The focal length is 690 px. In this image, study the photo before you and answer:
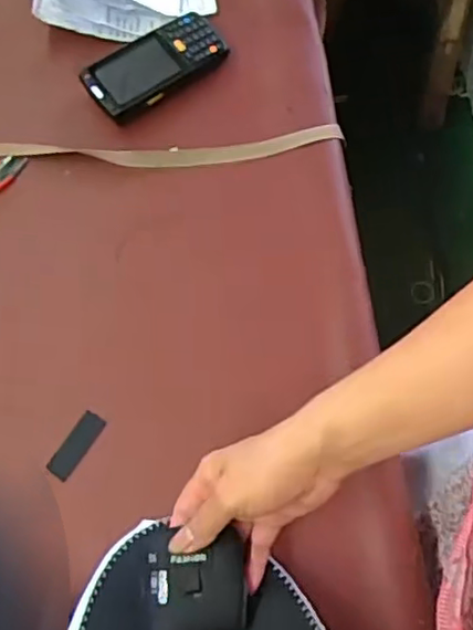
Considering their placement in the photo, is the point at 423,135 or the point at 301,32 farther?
the point at 423,135

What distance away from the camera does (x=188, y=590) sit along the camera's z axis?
19.59 inches

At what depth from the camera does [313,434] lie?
45.9cm

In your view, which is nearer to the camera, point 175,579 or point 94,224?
point 175,579

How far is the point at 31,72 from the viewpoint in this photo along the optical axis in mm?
688

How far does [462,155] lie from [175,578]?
3.835ft

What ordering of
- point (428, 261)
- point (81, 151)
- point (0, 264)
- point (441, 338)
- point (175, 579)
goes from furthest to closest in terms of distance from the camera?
point (428, 261) > point (0, 264) > point (81, 151) > point (175, 579) > point (441, 338)

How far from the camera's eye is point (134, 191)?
66.8 cm

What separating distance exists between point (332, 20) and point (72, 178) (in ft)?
3.728

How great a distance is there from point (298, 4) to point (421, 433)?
509 millimetres

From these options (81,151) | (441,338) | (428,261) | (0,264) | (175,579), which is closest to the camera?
(441,338)

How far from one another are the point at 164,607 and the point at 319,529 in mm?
131

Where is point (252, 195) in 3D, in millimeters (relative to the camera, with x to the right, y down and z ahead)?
(16, -121, 690)

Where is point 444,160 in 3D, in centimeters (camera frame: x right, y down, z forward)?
(43.4, -32.1, 141.3)

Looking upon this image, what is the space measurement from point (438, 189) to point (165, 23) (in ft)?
2.842

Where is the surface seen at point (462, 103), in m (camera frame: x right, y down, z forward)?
(0.483, -0.452, 1.437)

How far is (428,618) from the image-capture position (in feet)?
1.769

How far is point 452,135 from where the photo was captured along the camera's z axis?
1411 millimetres

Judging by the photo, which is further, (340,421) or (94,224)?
(94,224)

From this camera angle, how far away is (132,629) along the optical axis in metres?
0.491

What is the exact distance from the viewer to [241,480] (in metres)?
0.475

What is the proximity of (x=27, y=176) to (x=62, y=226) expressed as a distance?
0.190ft

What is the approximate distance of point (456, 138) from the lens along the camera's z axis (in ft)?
4.640
